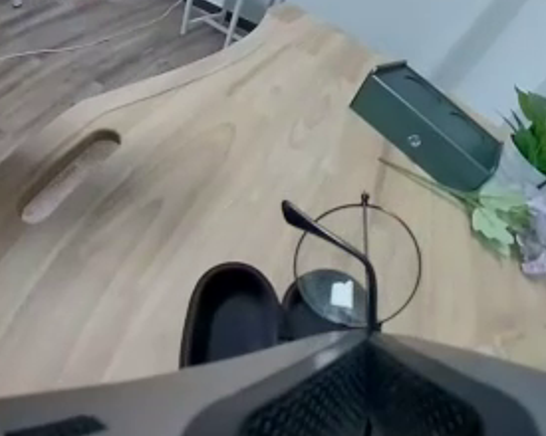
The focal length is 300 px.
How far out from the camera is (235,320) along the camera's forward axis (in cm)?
22.9

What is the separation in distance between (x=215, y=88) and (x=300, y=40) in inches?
11.30

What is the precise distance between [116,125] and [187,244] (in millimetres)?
157

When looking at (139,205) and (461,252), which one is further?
(461,252)

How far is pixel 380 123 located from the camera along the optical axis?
43.0 centimetres

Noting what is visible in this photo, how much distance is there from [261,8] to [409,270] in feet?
6.890

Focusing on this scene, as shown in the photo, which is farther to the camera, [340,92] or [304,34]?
[304,34]

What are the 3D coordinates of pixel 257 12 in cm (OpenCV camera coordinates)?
(-18.9, -137.0, 182.8)

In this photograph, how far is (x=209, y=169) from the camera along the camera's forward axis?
313 mm

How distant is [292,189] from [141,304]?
181 mm

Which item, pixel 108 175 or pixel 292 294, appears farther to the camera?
pixel 108 175

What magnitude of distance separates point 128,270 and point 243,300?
0.301 ft

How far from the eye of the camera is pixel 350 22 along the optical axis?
5.218ft

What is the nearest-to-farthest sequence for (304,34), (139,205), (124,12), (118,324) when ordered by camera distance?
(118,324) < (139,205) < (304,34) < (124,12)

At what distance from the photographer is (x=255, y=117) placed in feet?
1.239

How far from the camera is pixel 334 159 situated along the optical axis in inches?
14.73

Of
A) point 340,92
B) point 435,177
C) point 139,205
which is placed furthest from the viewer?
point 340,92

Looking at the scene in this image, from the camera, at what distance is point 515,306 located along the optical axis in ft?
0.994

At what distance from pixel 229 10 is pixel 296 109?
2000mm

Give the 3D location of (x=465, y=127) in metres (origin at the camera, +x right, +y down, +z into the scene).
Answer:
(0.314, -0.153, 0.412)

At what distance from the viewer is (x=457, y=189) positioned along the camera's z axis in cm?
38.4

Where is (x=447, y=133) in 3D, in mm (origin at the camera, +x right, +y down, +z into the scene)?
(248, -124, 370)

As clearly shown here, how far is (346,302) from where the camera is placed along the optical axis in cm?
23.1
